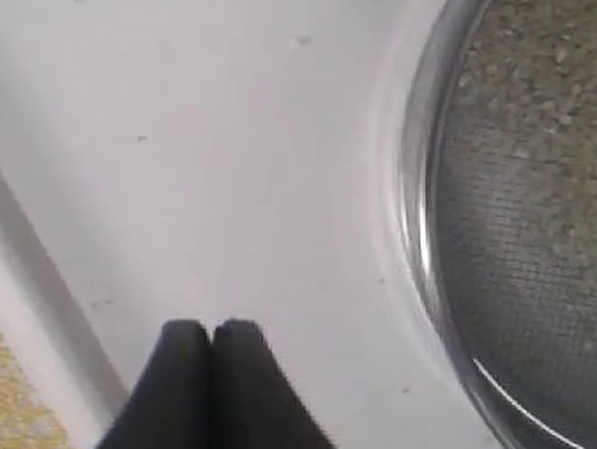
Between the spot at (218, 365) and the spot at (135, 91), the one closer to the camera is the spot at (218, 365).
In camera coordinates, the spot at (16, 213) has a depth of 251 mm.
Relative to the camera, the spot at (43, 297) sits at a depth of 257 mm.
